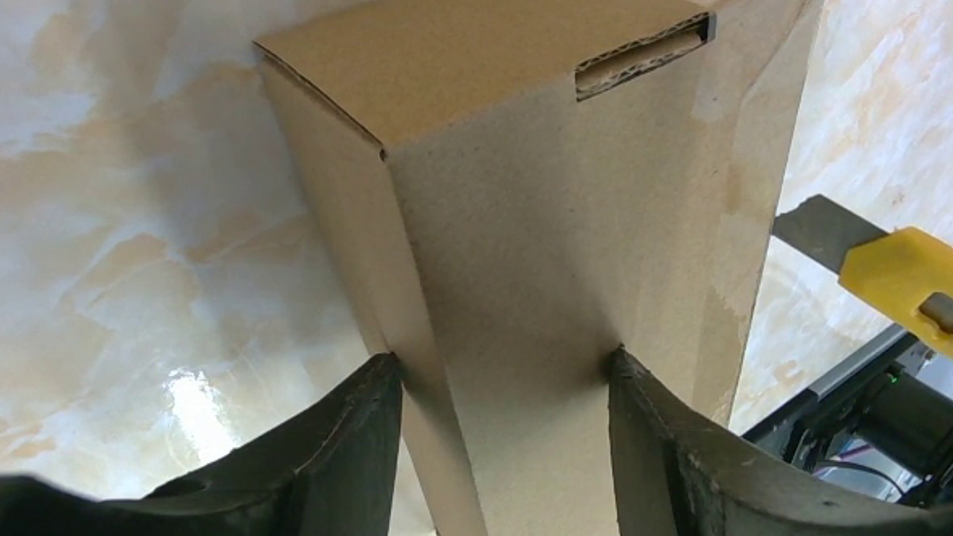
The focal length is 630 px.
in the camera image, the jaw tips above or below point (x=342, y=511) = Above.
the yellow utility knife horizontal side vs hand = Right.
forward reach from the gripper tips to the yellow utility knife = 6 mm.
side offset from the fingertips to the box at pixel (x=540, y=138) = Right 5 mm.
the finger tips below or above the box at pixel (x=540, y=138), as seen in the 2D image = Below.
